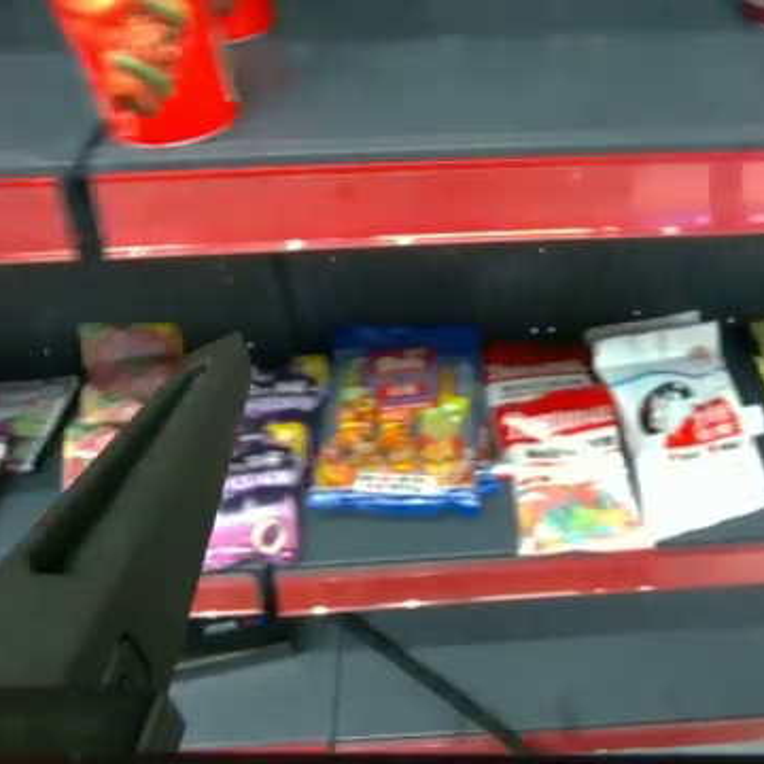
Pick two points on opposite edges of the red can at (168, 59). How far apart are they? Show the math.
True span ≈ 6.3 cm
Opposite edges: (89, 80), (222, 45)
Span in the image = √((222 − 89)² + (80 − 45)²) = 138 px
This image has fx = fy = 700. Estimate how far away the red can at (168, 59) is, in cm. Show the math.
Depth = focal length × true span / span in the image = 700 × 6.3 / 138 = 32.0 cm
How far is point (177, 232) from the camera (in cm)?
33.7
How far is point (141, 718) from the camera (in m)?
0.063
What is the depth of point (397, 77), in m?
0.387
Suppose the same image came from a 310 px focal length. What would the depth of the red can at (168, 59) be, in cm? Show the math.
Depth = focal length × true span / span in the image = 310 × 6.3 / 138 = 14.2 cm
